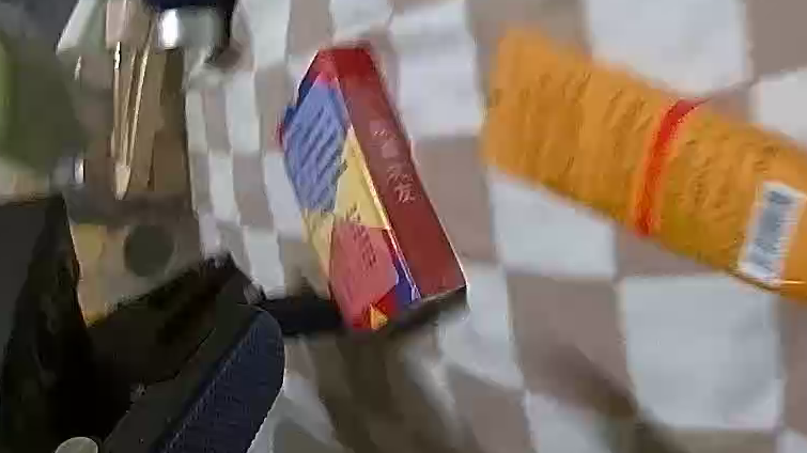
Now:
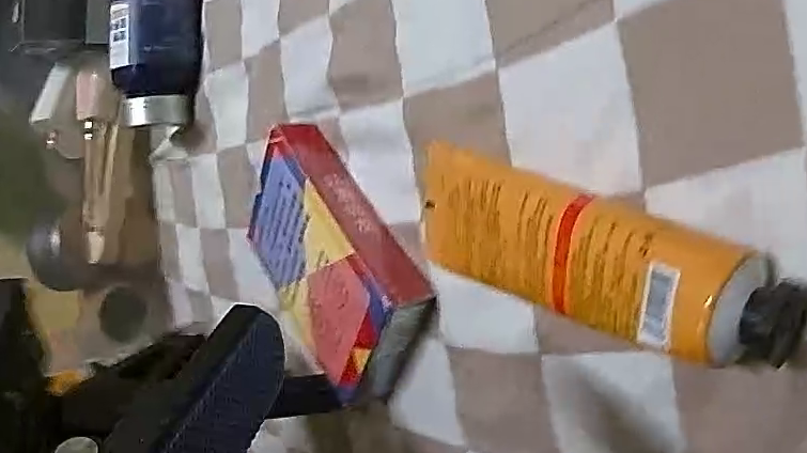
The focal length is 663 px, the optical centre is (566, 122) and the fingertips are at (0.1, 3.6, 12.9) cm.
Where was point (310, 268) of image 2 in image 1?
[340, 212]
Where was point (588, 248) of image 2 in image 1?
[688, 162]
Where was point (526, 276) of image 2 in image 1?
[605, 186]
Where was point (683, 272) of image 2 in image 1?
out of view
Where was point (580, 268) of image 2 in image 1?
[676, 184]
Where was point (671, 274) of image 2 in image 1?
[792, 198]
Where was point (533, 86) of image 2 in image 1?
out of view
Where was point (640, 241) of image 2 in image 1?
[755, 158]
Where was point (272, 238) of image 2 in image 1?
[306, 167]
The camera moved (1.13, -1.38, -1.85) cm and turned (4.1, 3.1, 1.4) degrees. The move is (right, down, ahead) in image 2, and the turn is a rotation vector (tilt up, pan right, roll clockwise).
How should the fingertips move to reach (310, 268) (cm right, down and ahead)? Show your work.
Match in image 1: (340, 212)
Lens distortion: too large to triangulate
Estimated depth ≈ 21.9 cm
Right of the camera ≈ -9.1 cm
Down from the camera ≈ 5.2 cm
From the fingertips = (right, down, depth) − fingertips = (-9.1, 5.2, 21.9) − (0.1, 3.6, 12.9) = (-9.2, 1.6, 9.0) cm
Between the fingers? no
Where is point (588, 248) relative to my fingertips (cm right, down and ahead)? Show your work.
Match in image 1: (688, 162)
Lens distortion: small
Corrected for the turn = (688, 162) rotated by (-4.1, -3.1, -1.4) degrees = (653, 207)
Disparity in x = 653 − 588 = 65 px
Pixels from centre = 653 − 566 = 87 px
Depth = (focal length × move right − pixels from centre × move ahead) ÷ disparity = (663 × 1.13 − 87 × (-1.85)) ÷ 65 = (749.19 − (-160.95)) ÷ 65 = 910.14 ÷ 65 = 14.0 cm
Right of the camera = (x − centre x) × depth ÷ focal length = (588 − 566) × 14.0 ÷ 663 = 0.5 cm
Down from the camera = (y − centre y) × depth ÷ focal length = (248 − 122) × 14.0 ÷ 663 = 2.7 cm
From the fingertips = (right, down, depth) − fingertips = (0.5, 2.7, 14.0) − (0.1, 3.6, 12.9) = (0.4, -0.9, 1.1) cm
Between the fingers? maybe
